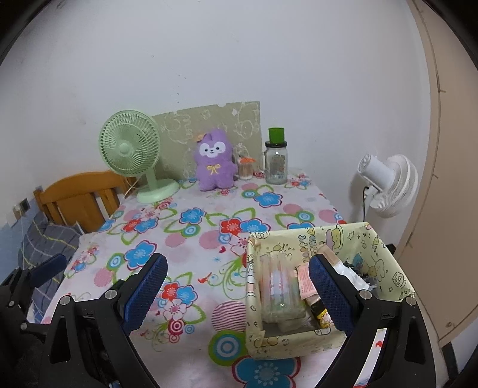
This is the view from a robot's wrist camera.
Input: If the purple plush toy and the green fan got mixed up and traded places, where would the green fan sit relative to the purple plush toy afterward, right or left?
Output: right
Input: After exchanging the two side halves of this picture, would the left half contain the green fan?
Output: no
